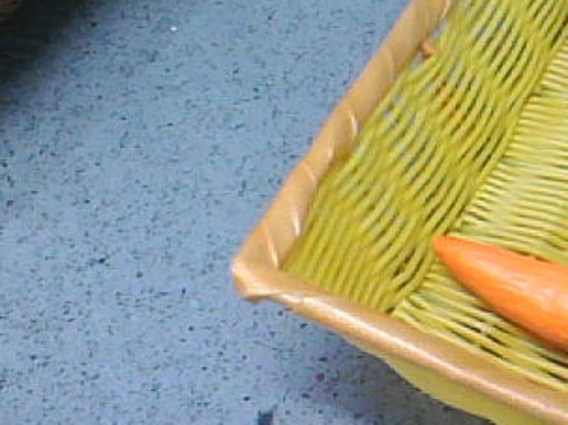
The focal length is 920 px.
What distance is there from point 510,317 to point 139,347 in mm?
135

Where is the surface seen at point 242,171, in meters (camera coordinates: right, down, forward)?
(-0.018, -0.018, 0.402)

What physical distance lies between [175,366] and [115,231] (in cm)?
7.2

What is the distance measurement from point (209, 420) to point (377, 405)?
0.197 ft

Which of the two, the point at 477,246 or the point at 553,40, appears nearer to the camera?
the point at 477,246

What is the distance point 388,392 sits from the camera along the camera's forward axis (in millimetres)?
330

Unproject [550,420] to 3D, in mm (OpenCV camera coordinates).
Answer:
(67, 53, 236)

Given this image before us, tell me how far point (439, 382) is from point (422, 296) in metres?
0.067

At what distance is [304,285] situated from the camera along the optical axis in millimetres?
260

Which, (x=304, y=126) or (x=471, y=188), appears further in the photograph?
(x=304, y=126)

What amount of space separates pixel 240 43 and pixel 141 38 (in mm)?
50

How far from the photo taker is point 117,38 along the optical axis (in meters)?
0.460

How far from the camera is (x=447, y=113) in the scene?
36.6 centimetres

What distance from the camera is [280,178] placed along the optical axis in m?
0.398

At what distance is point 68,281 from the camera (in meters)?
0.364

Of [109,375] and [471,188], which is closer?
[109,375]

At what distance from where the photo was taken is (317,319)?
0.255 m

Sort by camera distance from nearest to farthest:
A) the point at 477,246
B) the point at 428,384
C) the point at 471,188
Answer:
the point at 428,384
the point at 477,246
the point at 471,188

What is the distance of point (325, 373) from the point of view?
0.335m

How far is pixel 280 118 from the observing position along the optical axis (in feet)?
1.385

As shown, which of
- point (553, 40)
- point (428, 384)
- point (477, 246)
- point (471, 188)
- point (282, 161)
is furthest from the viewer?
point (553, 40)

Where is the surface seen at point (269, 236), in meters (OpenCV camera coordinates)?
(-0.004, 0.007, 0.275)

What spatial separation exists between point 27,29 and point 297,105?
146mm
